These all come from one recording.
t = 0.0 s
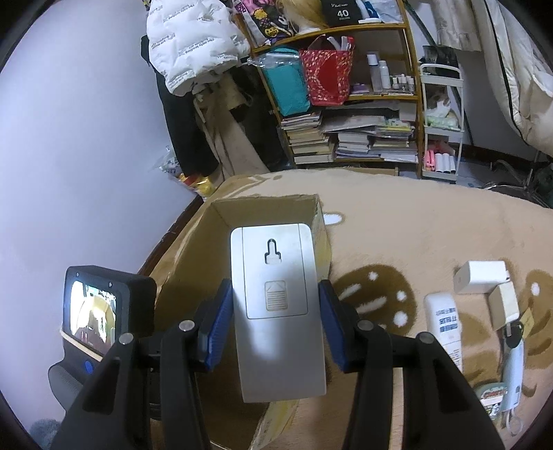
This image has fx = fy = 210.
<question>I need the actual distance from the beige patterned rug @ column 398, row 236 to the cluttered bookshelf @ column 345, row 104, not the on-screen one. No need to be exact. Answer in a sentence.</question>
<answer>The distance is about 795 millimeters.</answer>
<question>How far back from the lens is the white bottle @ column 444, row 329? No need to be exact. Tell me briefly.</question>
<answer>Around 159 millimeters.</answer>
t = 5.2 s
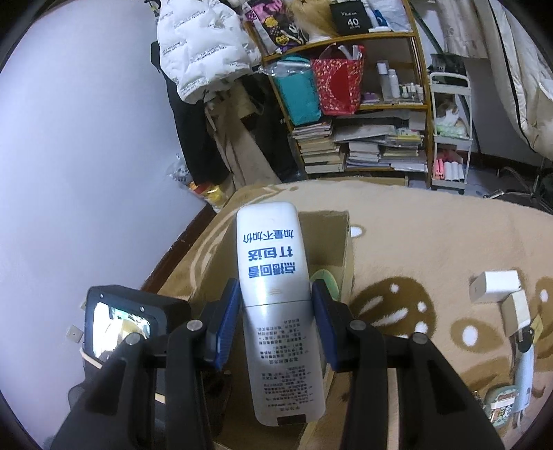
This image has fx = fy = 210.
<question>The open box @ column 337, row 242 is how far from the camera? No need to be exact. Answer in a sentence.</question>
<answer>The camera is 253 millimeters from the open box @ column 337, row 242.</answer>
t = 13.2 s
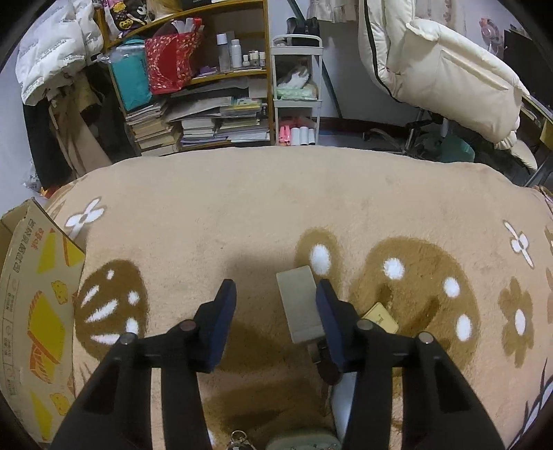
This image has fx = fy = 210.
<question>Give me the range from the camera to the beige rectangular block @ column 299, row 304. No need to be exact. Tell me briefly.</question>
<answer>About 122 millimeters from the camera.</answer>
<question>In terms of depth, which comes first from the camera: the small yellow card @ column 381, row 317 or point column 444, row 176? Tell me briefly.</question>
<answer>The small yellow card @ column 381, row 317.</answer>
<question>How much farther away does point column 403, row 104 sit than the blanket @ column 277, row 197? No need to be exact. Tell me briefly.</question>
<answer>By about 726 millimeters.</answer>
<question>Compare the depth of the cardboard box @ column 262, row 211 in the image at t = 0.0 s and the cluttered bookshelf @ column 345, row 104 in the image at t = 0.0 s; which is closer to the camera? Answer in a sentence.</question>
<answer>The cardboard box is nearer the lens.</answer>
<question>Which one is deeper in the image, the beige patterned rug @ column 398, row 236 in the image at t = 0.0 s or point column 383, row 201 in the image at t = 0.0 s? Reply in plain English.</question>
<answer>Looks like point column 383, row 201 in the image at t = 0.0 s.</answer>
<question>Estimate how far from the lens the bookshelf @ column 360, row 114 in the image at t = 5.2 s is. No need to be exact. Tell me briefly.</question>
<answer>Around 816 millimeters.</answer>
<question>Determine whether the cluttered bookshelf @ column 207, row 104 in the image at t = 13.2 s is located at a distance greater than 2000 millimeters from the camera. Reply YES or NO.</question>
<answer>NO.</answer>
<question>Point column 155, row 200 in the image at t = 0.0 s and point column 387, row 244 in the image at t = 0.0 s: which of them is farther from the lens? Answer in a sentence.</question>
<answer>It would be point column 155, row 200 in the image at t = 0.0 s.</answer>
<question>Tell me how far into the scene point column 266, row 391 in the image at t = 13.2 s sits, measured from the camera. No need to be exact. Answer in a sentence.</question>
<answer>It's roughly 124 millimeters from the lens.</answer>
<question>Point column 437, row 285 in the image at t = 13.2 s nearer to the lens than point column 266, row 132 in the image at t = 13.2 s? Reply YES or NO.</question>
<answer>YES.</answer>
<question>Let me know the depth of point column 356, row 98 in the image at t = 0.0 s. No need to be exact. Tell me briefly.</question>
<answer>749 millimeters.</answer>
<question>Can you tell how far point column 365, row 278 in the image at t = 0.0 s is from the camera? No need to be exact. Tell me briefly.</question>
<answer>About 253 millimeters.</answer>
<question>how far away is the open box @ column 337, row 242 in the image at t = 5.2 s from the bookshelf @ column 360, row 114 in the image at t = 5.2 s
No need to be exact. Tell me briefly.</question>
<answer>Approximately 837 millimeters.</answer>
